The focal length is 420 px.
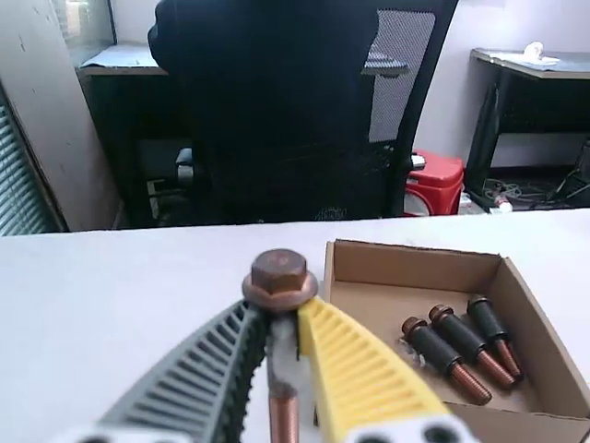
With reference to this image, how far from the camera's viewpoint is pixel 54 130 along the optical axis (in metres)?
1.22

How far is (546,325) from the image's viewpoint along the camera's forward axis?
28.8 cm

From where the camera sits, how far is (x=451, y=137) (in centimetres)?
203.4

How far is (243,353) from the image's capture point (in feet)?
0.33

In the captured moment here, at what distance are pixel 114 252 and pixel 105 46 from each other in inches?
70.48

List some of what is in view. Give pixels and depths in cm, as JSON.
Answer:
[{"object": "bolt", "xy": [279, 275], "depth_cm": 11.8}]

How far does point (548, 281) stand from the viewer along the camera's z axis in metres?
0.39

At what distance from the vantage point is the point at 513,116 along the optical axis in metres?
1.88

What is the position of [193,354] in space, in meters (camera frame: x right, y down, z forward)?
(-0.024, 0.031, 0.099)

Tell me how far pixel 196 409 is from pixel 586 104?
7.466 ft

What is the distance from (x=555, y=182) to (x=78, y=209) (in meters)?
2.11

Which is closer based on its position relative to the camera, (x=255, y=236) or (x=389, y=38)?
(x=255, y=236)

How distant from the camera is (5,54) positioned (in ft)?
3.26

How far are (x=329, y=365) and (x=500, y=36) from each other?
2127 mm

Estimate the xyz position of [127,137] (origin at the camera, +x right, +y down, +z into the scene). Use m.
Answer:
(-0.706, -0.364, 1.757)

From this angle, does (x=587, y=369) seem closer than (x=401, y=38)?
Yes

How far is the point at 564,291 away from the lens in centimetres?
37.3

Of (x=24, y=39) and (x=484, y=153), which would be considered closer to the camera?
(x=24, y=39)
